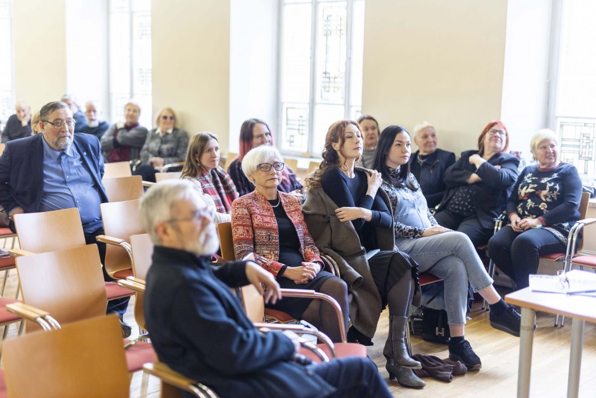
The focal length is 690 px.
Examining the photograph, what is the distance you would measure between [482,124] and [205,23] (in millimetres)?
3470

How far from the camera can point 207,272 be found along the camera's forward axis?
7.22 ft

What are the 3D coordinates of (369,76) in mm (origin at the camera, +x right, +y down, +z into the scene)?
(645, -1106, 6211)

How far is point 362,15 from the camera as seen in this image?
6855 millimetres

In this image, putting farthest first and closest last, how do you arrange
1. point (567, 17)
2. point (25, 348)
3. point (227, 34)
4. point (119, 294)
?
point (227, 34), point (567, 17), point (119, 294), point (25, 348)

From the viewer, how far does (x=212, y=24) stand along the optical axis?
294 inches

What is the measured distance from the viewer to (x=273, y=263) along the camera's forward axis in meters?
3.44

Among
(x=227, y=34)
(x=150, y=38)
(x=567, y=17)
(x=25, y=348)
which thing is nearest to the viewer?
(x=25, y=348)

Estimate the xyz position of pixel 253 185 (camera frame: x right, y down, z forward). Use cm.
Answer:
(-32, -10, 495)

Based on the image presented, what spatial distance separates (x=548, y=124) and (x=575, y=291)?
328 centimetres

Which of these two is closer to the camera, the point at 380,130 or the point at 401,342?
the point at 401,342

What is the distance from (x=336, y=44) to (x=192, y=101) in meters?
1.82

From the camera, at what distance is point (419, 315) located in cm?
443

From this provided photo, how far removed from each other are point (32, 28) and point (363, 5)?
539 centimetres

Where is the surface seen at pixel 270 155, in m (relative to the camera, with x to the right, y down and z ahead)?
(-0.15, -0.23, 3.67)

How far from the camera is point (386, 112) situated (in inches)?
241

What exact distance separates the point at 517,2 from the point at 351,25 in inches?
77.7

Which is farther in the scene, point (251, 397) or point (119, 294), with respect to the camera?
point (119, 294)

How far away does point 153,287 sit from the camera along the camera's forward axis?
2107mm

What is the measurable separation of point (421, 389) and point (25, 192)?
2.72 meters

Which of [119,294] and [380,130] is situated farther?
[380,130]

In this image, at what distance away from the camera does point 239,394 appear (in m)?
2.08

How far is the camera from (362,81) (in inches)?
247
